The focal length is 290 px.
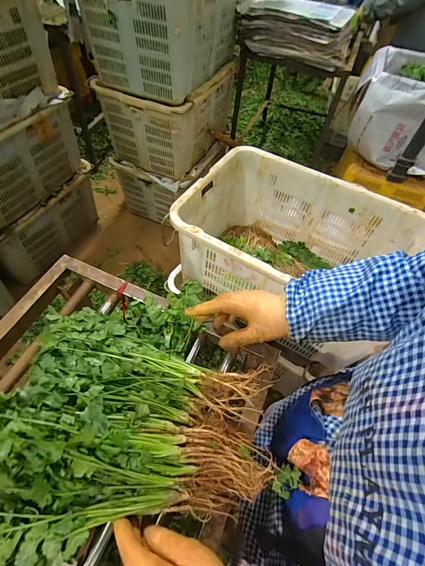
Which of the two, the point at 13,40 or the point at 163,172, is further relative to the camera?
the point at 163,172

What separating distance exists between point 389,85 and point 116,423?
158.0 centimetres

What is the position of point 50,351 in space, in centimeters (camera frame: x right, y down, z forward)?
(-24.1, 10.2, 42.9)

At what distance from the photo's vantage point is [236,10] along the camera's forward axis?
1.228 m

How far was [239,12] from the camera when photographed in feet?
3.923

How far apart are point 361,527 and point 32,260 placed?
1552mm

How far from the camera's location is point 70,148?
1.366 m

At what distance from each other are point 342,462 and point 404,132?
1.569 meters

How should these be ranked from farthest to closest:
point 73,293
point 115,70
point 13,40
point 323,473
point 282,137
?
point 282,137 > point 115,70 > point 13,40 > point 73,293 > point 323,473

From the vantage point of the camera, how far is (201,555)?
0.936 ft

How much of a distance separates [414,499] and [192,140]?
1.434 metres

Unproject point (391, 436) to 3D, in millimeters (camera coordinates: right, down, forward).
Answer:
(121, 104, 200)

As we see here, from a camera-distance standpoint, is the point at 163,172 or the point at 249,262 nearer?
the point at 249,262

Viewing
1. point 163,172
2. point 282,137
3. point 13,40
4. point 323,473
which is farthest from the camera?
point 282,137

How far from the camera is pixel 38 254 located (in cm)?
141.1

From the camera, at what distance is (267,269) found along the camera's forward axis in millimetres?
690

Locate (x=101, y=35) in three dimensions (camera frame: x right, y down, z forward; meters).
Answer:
(-0.409, -0.910, 1.054)

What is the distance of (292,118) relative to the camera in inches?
92.84

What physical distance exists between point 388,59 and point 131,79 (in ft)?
4.338

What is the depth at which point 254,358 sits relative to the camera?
0.493m

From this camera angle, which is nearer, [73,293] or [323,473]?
[323,473]

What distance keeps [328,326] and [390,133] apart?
143.7cm

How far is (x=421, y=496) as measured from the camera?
16.3 centimetres
